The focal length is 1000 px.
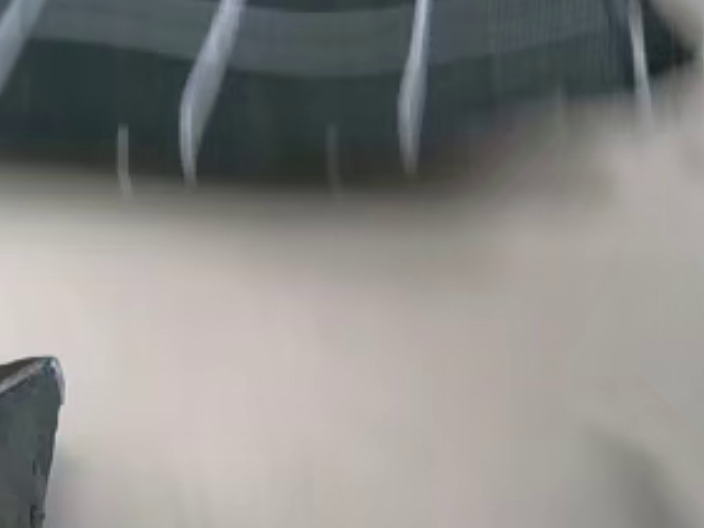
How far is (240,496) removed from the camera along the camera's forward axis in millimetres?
114

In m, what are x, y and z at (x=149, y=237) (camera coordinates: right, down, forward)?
(-0.029, -0.004, 0.144)

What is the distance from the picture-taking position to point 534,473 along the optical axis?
0.12m

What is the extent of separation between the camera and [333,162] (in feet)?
0.52

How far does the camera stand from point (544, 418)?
12.3cm

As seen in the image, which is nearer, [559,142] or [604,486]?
[604,486]

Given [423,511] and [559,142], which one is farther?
[559,142]

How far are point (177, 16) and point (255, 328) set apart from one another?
76mm

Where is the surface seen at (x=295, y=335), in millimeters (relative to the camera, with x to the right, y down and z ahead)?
(-8, 10, 133)

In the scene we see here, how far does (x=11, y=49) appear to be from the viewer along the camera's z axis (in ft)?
0.57

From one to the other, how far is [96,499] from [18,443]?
24mm

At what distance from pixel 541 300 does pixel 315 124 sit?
0.162 ft

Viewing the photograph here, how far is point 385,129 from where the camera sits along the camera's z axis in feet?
0.54

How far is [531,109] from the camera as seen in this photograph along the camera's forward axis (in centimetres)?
17.2

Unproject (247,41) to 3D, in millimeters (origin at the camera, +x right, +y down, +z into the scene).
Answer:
(-19, -39, 179)

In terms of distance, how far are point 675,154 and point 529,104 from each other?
2.5 centimetres

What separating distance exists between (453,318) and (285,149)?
4.2cm

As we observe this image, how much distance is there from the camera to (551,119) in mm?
171

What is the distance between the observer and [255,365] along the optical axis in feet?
0.42

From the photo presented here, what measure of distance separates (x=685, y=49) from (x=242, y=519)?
0.424ft
